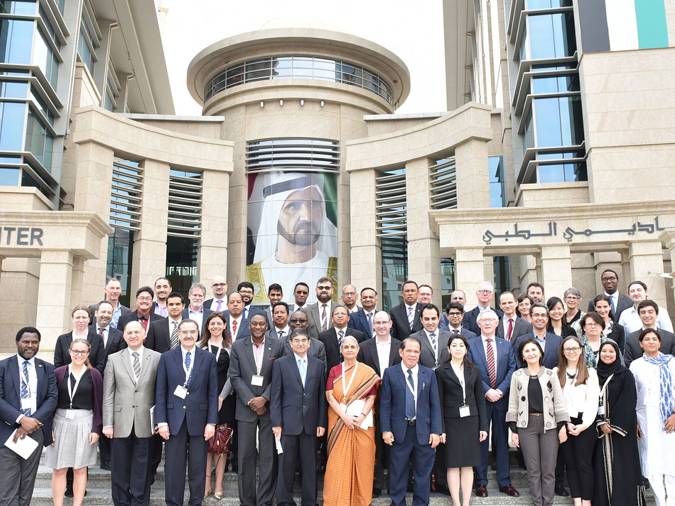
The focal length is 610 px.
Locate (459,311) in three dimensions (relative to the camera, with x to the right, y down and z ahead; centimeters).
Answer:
(149, 72, 746)

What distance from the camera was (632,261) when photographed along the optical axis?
56.7ft

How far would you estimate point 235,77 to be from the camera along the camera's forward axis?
92.7 feet

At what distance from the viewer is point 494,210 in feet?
58.7

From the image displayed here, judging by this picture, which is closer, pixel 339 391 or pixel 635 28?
pixel 339 391

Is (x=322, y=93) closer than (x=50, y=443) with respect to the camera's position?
No

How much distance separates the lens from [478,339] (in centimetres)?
695

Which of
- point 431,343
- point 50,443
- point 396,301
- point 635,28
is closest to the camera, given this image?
point 50,443

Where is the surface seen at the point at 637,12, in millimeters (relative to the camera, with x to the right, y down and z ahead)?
(9916, -7943, 20073)

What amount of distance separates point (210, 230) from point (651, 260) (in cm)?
1600

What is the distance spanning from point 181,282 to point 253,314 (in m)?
19.4

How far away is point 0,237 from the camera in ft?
57.2

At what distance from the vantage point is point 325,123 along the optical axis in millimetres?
26988

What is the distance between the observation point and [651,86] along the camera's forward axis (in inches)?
770

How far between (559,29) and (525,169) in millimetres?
5047

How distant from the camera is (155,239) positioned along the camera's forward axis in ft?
78.0

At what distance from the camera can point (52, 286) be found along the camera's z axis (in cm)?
1715

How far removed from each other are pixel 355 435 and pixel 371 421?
0.22 metres

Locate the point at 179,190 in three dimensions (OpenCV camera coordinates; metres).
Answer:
(-6.48, -2.55, 24.90)

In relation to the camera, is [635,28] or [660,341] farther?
[635,28]

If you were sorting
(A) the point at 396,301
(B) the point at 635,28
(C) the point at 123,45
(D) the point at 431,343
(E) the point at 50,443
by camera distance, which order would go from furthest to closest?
(C) the point at 123,45 > (A) the point at 396,301 > (B) the point at 635,28 > (D) the point at 431,343 > (E) the point at 50,443

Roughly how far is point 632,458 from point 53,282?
15.7 m

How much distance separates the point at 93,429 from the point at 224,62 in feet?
82.4
